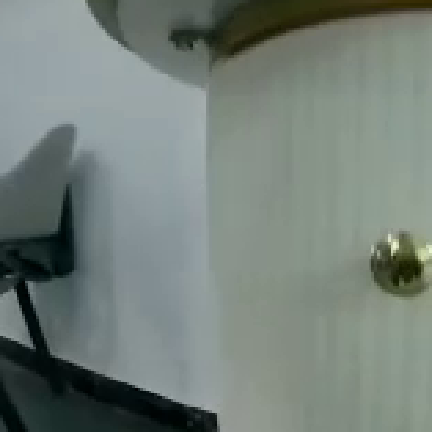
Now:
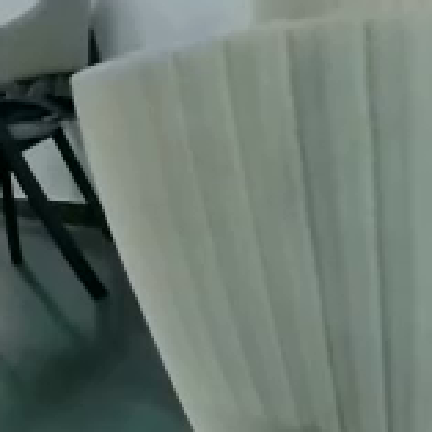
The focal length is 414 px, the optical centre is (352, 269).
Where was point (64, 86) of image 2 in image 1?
[31, 249]
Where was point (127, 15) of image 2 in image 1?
[105, 185]
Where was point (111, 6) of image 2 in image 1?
[90, 171]
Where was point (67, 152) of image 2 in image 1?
[26, 303]
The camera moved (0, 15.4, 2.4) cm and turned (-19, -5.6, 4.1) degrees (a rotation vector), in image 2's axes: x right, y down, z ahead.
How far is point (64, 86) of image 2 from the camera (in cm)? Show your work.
Same point in image 1: (31, 249)
Lens distortion: too large to triangulate
Depth ≈ 81.0 cm
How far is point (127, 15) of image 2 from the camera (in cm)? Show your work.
Same point in image 1: (105, 185)
Lens distortion: too large to triangulate
Depth ≈ 87.6 cm
